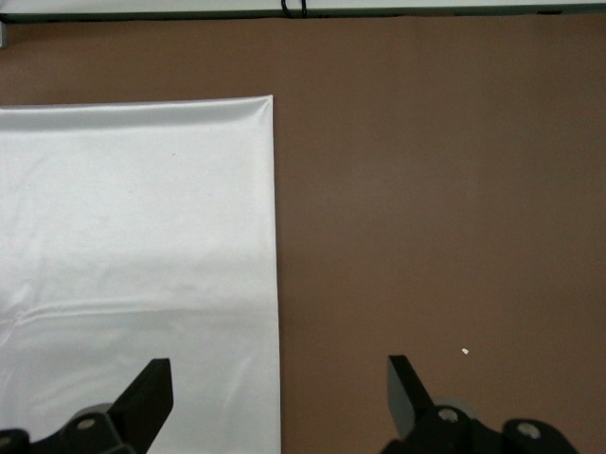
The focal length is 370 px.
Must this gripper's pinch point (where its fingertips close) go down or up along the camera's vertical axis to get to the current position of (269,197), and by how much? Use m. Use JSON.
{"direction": "up", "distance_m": 0.109}

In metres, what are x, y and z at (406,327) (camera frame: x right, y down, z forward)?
(0.158, 0.155, 0.572)

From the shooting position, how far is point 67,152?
0.578 m

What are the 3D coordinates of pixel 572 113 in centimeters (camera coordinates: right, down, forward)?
(41.3, -17.9, 56.2)

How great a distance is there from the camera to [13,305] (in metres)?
0.583

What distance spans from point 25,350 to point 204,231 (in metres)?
0.350

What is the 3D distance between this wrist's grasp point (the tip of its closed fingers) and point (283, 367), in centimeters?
44.5

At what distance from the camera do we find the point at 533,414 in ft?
1.866

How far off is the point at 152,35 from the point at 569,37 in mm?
649

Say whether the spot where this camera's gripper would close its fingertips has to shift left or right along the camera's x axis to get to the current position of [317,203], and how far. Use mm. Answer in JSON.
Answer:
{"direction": "right", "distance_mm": 30}

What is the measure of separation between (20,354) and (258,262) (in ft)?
1.356

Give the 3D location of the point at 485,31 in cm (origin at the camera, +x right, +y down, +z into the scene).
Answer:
(27.9, -30.6, 56.4)

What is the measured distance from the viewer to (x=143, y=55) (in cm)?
57.6

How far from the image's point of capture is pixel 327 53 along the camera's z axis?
1.870ft

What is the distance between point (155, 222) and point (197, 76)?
241mm

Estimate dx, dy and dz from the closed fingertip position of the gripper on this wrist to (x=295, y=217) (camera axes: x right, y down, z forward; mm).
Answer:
(-4, -78, 411)

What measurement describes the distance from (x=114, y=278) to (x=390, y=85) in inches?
20.95

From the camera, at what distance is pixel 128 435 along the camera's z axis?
0.113 m

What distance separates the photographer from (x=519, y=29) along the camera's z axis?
562 millimetres

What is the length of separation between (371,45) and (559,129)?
31.8 centimetres

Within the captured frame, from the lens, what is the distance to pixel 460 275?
0.569 meters

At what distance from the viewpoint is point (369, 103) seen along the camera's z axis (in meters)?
0.570
